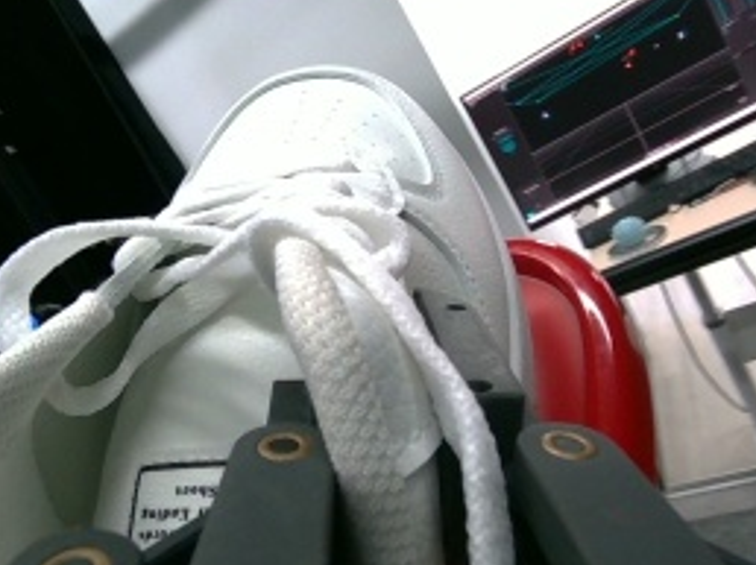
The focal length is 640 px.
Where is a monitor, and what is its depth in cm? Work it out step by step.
Position in the image: (643, 83)
Edge pixels: (597, 19), (668, 157)
Size in the image = sqrt((668 - 597)**2 + (157 - 19)**2) = 155 px
Physical size ~ 33.9 cm
Distance = focal length * physical size / size in the image = 640 * 33.9 / 155 = 140.0 cm
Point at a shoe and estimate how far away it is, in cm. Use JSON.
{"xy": [315, 305], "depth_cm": 8.8}
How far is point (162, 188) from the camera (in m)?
1.62
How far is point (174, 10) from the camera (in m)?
1.62
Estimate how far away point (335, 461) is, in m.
0.08
